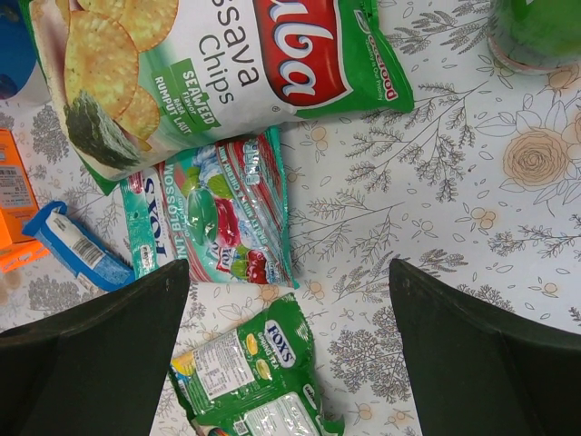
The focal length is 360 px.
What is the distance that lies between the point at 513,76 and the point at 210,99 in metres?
0.207

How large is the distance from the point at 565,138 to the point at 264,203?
21.7cm

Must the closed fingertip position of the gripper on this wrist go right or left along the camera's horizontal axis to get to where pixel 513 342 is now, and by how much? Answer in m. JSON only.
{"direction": "right", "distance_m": 0.043}

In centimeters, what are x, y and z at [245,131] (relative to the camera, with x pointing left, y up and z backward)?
(3.4, 6.9, -27.0)

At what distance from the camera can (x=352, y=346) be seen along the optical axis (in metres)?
0.307

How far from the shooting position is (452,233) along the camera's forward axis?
0.269 m

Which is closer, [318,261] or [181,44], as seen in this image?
[181,44]

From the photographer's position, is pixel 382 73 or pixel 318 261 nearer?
pixel 382 73

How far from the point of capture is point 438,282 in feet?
0.374

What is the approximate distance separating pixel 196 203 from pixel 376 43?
0.613ft

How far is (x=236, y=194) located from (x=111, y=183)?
0.108 meters

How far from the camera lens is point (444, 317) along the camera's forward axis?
9.5cm

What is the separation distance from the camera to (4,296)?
0.456 metres

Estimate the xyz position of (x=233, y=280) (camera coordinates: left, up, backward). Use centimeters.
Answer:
(5.1, -5.2, -31.9)

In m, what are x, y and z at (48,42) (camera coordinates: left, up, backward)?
(0.171, 0.127, -0.248)

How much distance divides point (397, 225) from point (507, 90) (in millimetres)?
121

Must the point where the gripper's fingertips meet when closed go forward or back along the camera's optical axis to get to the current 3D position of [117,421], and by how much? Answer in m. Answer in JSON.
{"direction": "back", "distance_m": 0.060}

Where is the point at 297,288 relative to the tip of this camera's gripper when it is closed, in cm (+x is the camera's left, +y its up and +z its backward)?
(-0.7, -4.0, -16.8)

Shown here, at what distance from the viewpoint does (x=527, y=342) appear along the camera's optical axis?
6.4cm

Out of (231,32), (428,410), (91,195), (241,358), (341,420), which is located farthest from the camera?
(91,195)

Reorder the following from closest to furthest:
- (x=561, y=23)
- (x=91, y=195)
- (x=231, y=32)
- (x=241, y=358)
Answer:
(x=561, y=23), (x=231, y=32), (x=241, y=358), (x=91, y=195)

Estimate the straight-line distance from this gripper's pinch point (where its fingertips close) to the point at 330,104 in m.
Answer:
0.138

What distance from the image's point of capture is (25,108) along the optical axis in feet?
1.318

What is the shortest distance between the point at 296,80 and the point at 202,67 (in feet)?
0.196

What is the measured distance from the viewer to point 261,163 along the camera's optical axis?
285 millimetres

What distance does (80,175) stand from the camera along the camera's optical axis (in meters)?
0.386

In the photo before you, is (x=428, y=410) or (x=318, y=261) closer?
(x=428, y=410)
